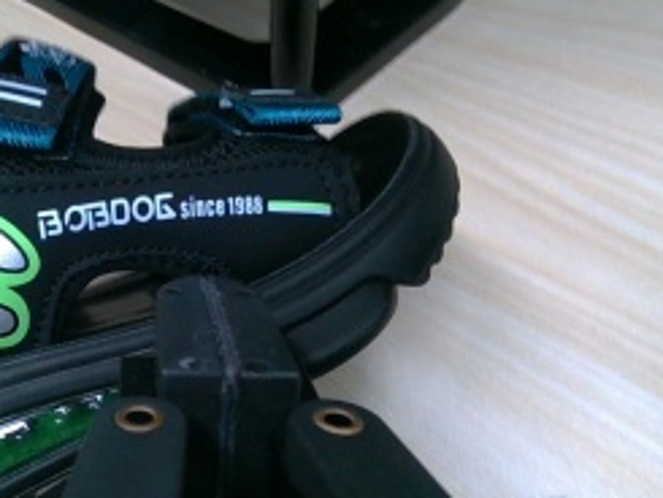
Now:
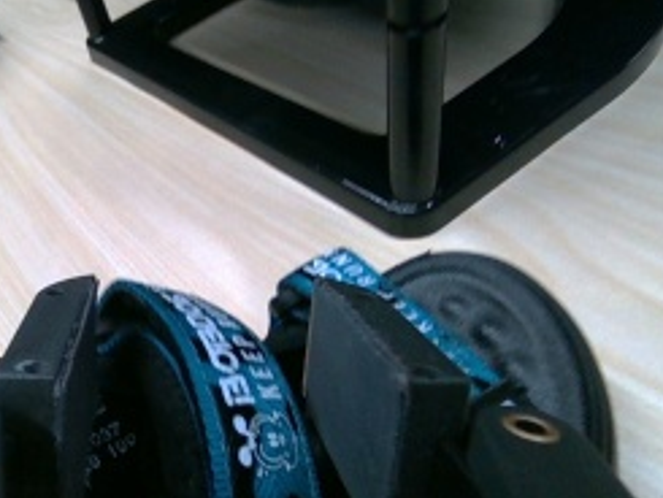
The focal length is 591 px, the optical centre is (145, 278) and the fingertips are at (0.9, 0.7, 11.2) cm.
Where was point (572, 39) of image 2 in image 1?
out of view
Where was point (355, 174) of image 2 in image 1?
[239, 78]
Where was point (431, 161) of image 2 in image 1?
[308, 60]
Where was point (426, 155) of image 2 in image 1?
[303, 54]
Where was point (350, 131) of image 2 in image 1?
[234, 39]
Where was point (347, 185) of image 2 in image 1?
[230, 86]
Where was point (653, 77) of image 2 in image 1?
out of view
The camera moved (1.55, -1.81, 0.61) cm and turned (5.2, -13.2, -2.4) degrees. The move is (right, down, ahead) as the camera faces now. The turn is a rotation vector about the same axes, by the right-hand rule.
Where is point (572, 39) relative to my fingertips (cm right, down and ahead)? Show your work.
In image 1: out of view, so can't triangulate
Depth by eye ≈ 24.1 cm
Right of the camera ≈ 17.6 cm
Down from the camera ≈ -9.9 cm
Offset = (right, down, depth) - fingertips = (17.6, -9.9, 24.1) - (0.9, 0.7, 11.2) = (16.7, -10.6, 12.9) cm
Is that point where the fingertips would close? no
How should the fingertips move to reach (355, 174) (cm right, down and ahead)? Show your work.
In image 1: (239, 78)
Lens distortion: small
With the camera's turn undone = (239, 78) rotated by (-5.2, 13.2, 2.4) degrees = (390, 132)
Shift in y = 132 - 174 = -42 px
Pixels from centre = 132 - 278 = -146 px
Depth = (focal length * move down - pixels from centre * move ahead) / shift = (591 * (-1.81) - (-146) * 0.61) / (-42) = (-1069.71 - (-89.06)) / (-42) = -980.65 / (-42) = 23.3 cm
Right of the camera = (x - centre x) * depth / focal length = (355 - 145) * 23.3 / 591 = 8.3 cm
Down from the camera = (y - centre y) * depth / focal length = (174 - 278) * 23.3 / 591 = -4.1 cm
Offset = (right, down, depth) - fingertips = (8.3, -4.1, 23.3) - (0.9, 0.7, 11.2) = (7.4, -4.8, 12.1) cm
Is that point where the fingertips would close? no
